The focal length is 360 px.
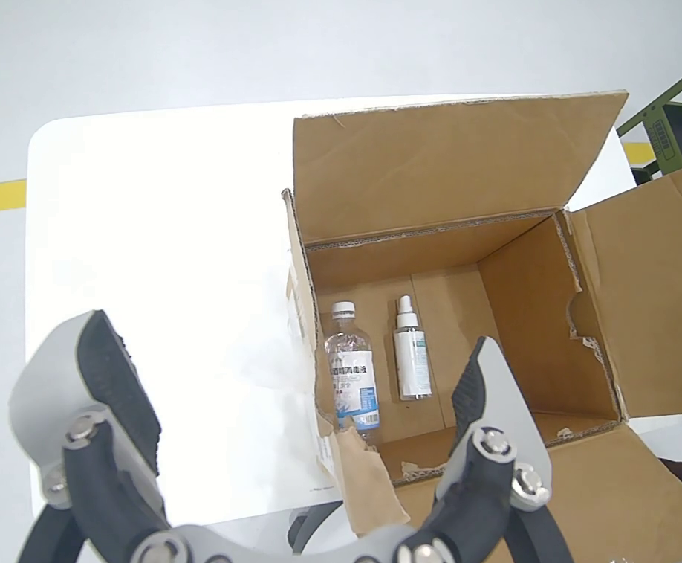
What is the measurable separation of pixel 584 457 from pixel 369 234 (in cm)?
29.2

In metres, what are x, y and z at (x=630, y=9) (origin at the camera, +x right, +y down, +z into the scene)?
(1.480, -1.391, 1.956)

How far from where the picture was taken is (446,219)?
1.269ft

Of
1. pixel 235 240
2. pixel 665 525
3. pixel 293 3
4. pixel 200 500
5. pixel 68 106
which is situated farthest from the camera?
pixel 293 3

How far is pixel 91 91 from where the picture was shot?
3.953 ft

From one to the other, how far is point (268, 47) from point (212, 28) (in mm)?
232

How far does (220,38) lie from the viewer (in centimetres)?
137.8

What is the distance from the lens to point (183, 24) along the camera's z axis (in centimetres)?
136.6

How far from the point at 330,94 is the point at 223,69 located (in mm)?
410

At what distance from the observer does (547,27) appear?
5.730 feet

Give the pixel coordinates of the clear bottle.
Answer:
(352,374)

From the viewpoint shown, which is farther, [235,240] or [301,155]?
[235,240]

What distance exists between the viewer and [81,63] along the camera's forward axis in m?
1.230

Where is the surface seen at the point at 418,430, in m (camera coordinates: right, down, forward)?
(0.106, 0.201, 0.472)

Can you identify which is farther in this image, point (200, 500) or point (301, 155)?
point (200, 500)

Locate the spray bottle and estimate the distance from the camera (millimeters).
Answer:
(411, 360), 463 millimeters

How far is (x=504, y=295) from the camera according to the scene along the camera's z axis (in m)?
0.518

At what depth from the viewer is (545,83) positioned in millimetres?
1628

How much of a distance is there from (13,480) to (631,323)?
137.5 cm
